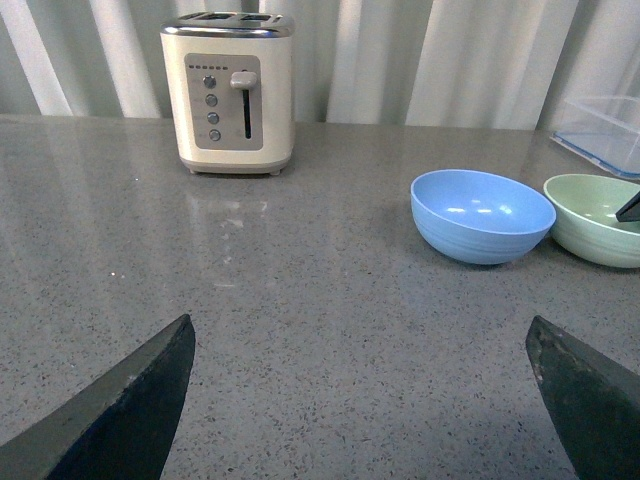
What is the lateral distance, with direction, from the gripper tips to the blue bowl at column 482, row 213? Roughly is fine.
Right 0.17 m.
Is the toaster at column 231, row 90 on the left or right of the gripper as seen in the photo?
Left.
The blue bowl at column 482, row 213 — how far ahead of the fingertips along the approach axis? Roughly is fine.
0.32 m.
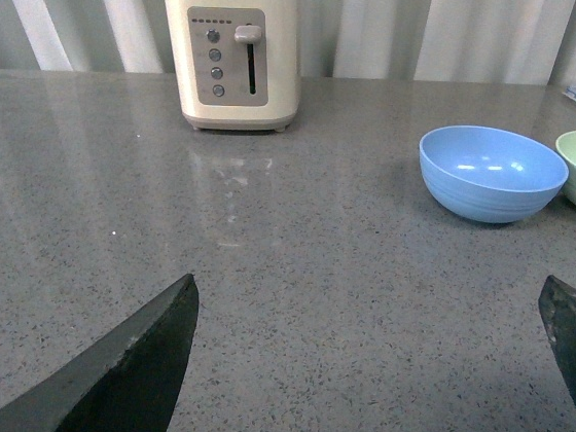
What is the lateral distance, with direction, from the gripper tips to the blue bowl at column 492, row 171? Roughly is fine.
Right 0.17 m.
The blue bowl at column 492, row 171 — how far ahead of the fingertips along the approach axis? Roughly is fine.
0.32 m.
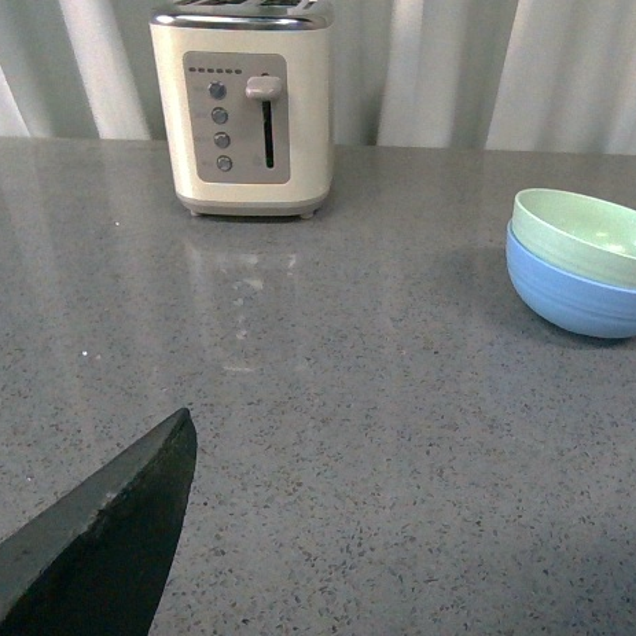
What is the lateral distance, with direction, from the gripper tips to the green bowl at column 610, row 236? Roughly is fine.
Right 0.19 m.
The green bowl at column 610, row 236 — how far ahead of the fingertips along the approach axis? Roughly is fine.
0.33 m.
